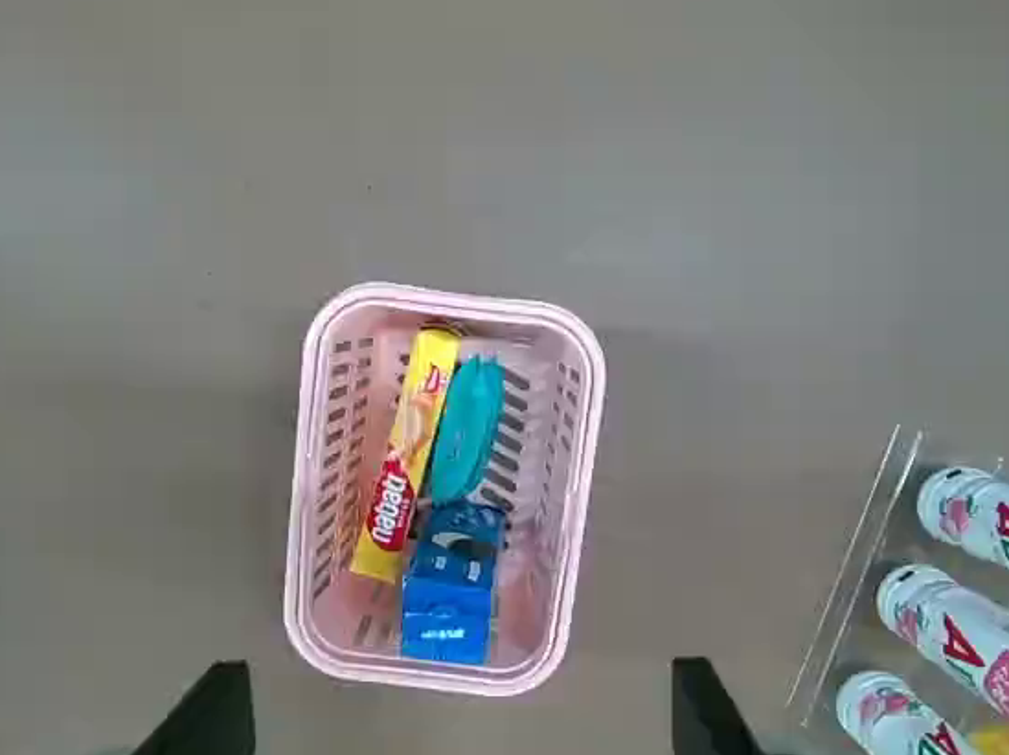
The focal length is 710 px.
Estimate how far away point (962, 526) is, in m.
0.567
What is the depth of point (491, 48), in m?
0.581
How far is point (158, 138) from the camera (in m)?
0.590
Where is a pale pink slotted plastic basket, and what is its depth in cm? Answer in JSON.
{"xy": [340, 612], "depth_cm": 54.9}
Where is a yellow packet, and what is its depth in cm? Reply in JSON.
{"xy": [434, 353], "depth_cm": 52.2}
